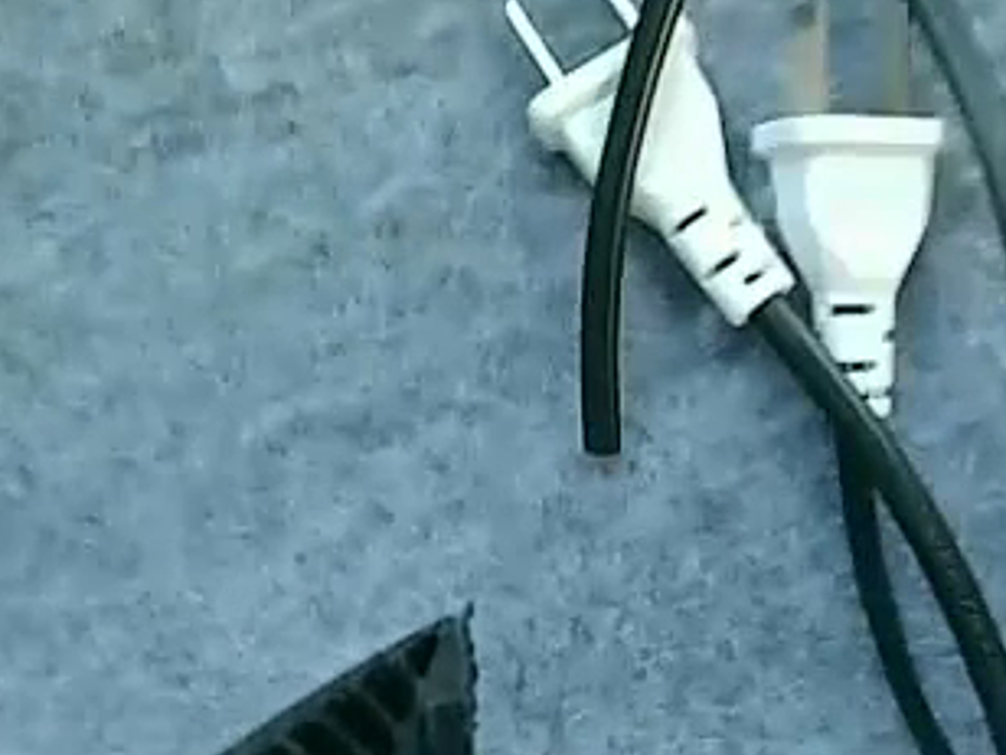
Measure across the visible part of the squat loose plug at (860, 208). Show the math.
Physical size ~ 1.9 cm
Edge pixels: (774, 190), (924, 222)
Size in pixels = sqrt((924 - 774)**2 + (222 - 190)**2) = 153 px
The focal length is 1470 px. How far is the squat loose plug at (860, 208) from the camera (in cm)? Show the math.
Distance = focal length * physical size / size in pixels = 1470 * 1.9 / 153 = 18.3 cm
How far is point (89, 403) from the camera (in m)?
0.206
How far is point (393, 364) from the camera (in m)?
0.199
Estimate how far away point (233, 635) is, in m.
0.203
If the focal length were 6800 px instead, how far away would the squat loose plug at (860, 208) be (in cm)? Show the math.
Distance = focal length * physical size / size in pixels = 6800 * 1.9 / 153 = 84.4 cm
